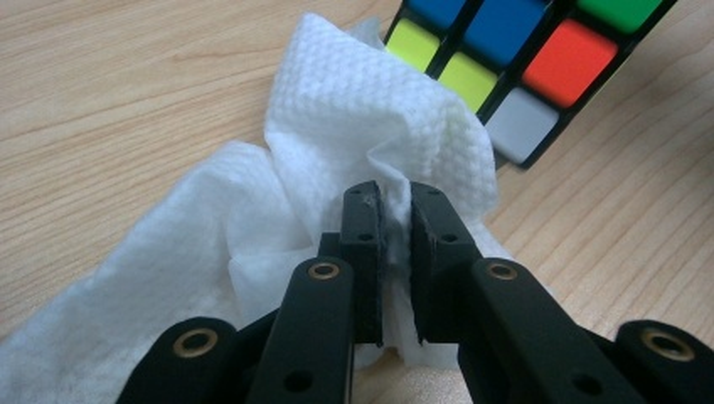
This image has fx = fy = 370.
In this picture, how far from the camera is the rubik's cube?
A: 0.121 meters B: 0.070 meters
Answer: A: 0.121 meters
